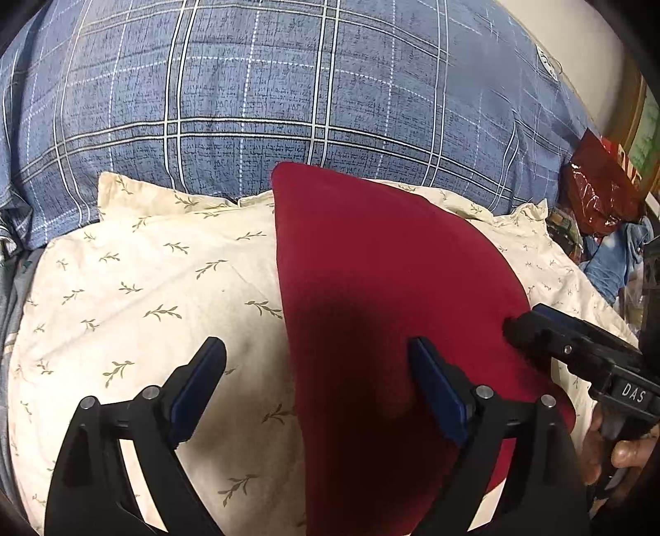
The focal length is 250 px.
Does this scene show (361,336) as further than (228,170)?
No

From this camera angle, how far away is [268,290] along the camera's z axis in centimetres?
17.8

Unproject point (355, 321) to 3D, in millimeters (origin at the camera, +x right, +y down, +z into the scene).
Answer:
(19, 25, 122)

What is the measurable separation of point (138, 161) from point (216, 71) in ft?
0.383

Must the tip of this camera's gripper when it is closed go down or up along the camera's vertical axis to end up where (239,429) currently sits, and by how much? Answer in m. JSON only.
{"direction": "down", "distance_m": 0.050}

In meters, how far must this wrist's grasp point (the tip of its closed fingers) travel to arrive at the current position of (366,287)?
0.036

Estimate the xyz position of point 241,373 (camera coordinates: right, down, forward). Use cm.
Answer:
(-4.4, 6.0, 13.5)

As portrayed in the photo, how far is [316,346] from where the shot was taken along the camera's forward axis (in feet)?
0.378

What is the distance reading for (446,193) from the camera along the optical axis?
0.311 m

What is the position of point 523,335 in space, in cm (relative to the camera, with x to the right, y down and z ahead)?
(12.1, 3.8, 11.0)

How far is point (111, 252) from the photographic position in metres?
0.177

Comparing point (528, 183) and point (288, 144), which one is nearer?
point (288, 144)

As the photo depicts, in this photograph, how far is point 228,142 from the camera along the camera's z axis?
21.5 centimetres

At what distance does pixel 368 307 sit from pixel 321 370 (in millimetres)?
40

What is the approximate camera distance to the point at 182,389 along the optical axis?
0.236ft

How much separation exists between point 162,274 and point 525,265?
0.412 meters

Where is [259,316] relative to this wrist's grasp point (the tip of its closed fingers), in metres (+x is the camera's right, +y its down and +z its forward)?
(-0.039, -0.004, 0.034)

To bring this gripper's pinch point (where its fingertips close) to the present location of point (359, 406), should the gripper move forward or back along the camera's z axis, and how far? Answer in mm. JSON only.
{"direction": "back", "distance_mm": 32}

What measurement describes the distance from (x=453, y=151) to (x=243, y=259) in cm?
29.5

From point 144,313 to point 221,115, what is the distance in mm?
188

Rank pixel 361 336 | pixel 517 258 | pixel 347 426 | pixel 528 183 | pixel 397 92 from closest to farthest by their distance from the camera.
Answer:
pixel 347 426 < pixel 361 336 < pixel 397 92 < pixel 517 258 < pixel 528 183

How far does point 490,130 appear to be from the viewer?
0.267m

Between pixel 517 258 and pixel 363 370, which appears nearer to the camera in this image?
pixel 363 370

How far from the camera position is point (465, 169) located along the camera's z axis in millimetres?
294

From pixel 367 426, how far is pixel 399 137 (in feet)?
0.932

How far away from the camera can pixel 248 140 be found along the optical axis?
0.721 feet

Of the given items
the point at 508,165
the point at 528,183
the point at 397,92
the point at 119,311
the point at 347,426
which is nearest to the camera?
the point at 347,426
